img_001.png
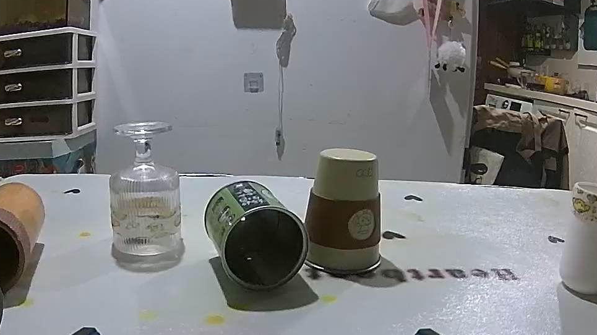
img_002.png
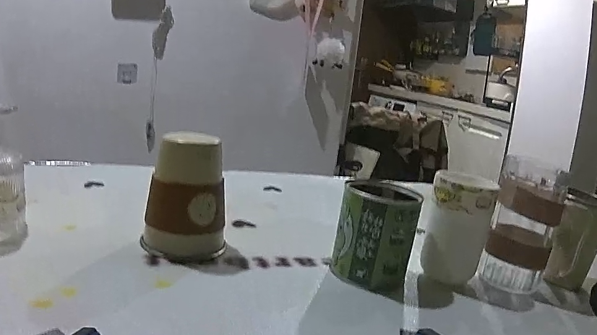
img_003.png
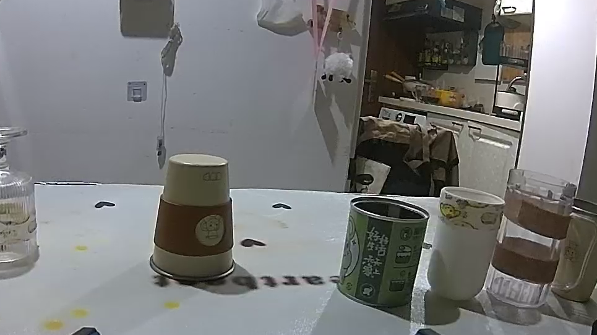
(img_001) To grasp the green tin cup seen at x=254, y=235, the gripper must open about 2.7 inches.
